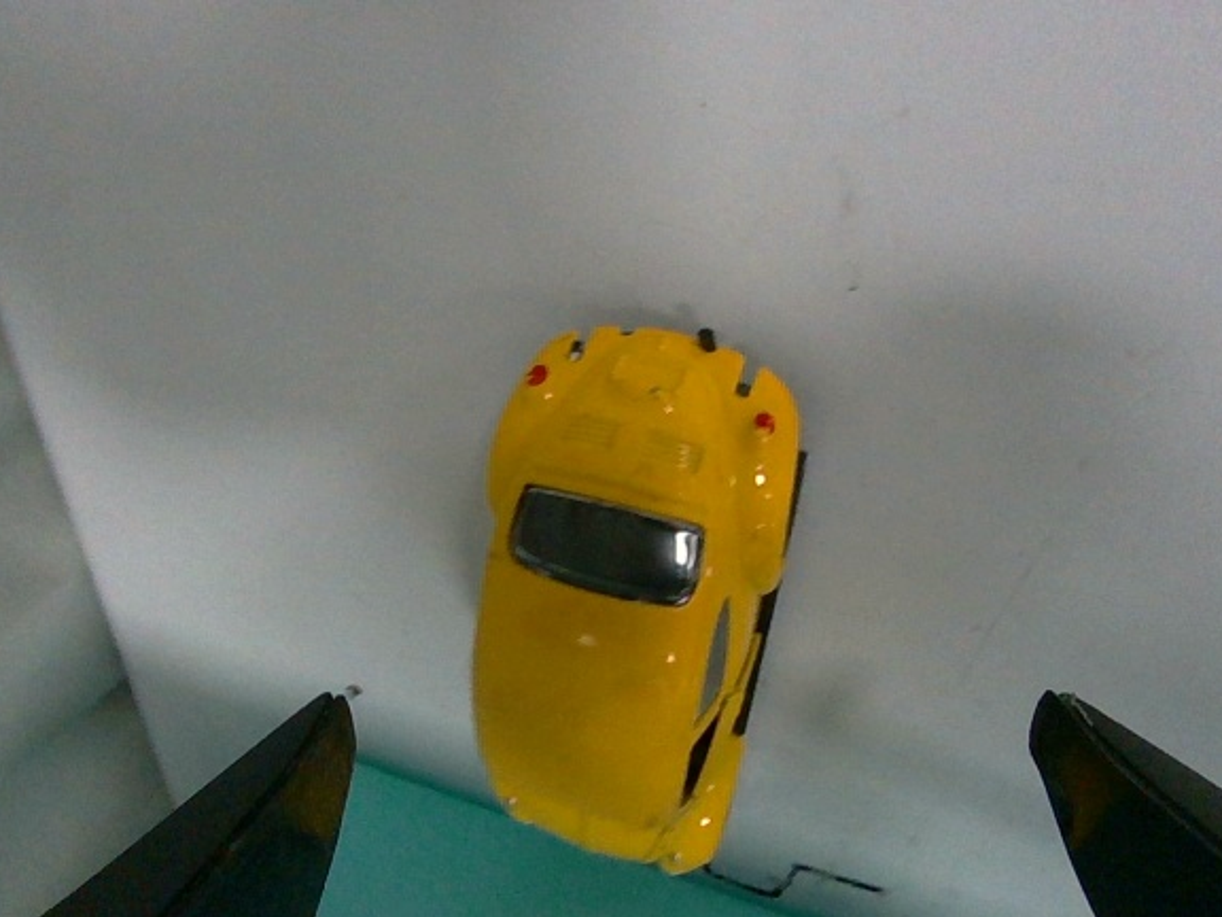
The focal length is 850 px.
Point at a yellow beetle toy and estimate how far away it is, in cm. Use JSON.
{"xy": [631, 593], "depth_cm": 10.5}
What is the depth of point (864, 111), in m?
0.10
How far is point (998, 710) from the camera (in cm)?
14.0
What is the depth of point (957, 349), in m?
0.11
